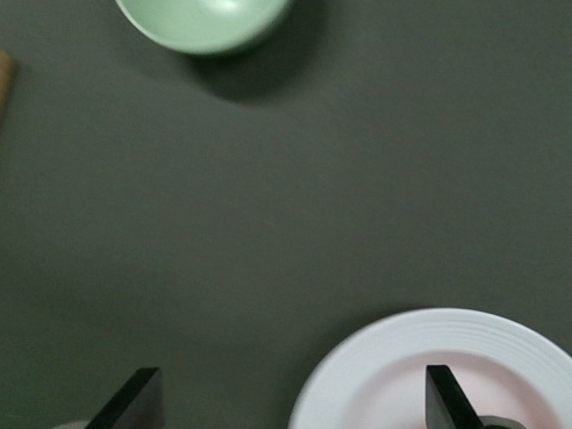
The TCP must translate sideways to align with the plate near column 391, row 407, by 6.0 centimeters right.
Moving straight along its axis, the tool tip reaches the level of the plate near column 391, row 407 after 16.3 centimeters.
